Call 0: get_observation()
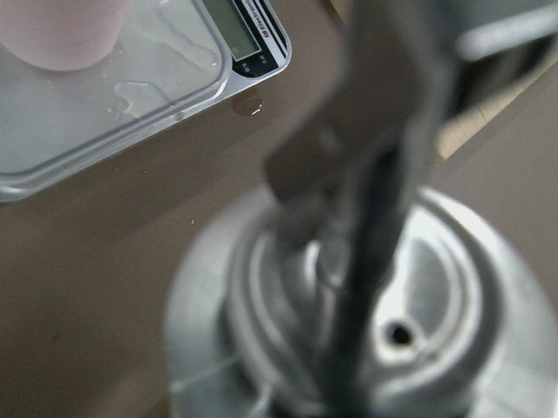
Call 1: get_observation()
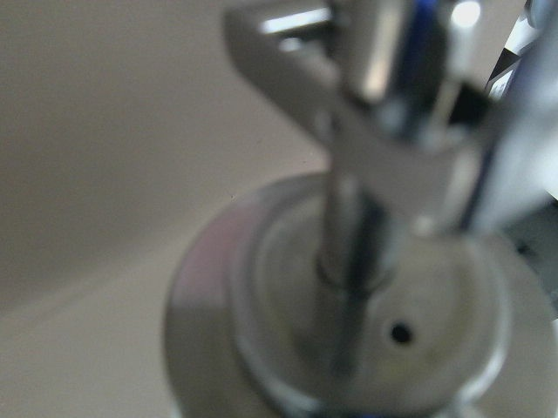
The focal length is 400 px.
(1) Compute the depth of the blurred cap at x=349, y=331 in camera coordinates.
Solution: 0.147 metres.
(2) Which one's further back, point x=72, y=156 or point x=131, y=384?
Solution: Point x=131, y=384.
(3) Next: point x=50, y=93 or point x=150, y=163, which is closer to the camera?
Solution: Point x=50, y=93.
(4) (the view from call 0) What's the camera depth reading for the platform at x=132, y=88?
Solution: 0.210 metres.
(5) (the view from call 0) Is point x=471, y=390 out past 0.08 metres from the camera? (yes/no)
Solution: Yes.
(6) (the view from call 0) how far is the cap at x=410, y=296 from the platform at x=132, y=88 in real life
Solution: 0.171 metres.
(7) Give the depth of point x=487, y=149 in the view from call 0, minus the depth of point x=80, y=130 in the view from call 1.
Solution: 0.098 metres.
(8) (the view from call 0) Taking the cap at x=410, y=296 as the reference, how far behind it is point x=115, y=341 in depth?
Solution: 0.056 metres.
